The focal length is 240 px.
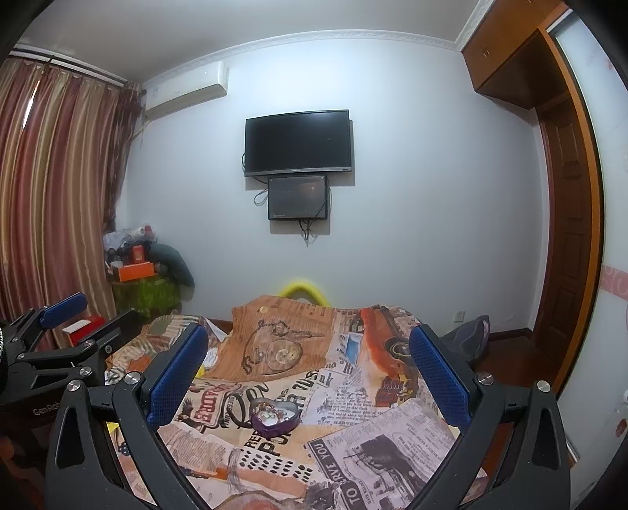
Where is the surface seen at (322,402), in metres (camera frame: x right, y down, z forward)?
(0.036, 0.324, 0.481)

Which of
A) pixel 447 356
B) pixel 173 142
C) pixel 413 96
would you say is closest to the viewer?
pixel 447 356

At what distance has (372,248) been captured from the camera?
1590 mm

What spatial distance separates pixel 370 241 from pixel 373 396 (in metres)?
1.22

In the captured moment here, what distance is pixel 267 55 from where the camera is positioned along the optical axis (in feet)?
4.71

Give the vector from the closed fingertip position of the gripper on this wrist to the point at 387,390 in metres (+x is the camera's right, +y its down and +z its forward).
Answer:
(0.195, 0.282, 0.374)

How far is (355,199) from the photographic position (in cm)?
155.5

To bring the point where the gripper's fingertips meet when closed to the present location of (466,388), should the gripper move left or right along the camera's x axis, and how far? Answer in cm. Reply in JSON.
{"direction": "right", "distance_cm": 6.0}

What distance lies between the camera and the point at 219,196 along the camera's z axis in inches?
66.69

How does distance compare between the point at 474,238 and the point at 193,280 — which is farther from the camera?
the point at 193,280

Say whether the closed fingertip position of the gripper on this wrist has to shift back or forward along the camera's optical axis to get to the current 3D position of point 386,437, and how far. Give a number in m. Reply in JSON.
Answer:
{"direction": "forward", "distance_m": 0.217}

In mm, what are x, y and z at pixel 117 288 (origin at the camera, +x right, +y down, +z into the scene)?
(-1453, 229, 1445)

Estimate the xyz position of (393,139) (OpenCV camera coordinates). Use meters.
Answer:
(0.594, -0.821, 1.438)

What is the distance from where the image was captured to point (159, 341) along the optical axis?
1027mm

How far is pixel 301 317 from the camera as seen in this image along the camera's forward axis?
3.142ft

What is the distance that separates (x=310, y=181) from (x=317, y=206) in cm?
17.1

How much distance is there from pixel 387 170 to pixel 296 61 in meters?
1.13

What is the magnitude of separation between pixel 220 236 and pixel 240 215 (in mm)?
231

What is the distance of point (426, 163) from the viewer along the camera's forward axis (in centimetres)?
142.9

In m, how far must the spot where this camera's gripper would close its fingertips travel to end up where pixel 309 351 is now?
0.68

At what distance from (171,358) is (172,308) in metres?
1.97

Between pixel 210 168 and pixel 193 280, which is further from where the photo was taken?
pixel 193 280

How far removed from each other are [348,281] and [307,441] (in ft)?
4.39

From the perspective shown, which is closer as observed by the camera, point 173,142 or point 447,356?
point 447,356

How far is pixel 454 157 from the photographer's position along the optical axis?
1.38m

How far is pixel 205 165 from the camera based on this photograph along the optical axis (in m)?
1.67

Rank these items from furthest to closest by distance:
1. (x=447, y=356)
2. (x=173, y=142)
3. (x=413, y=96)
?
(x=173, y=142) > (x=413, y=96) > (x=447, y=356)
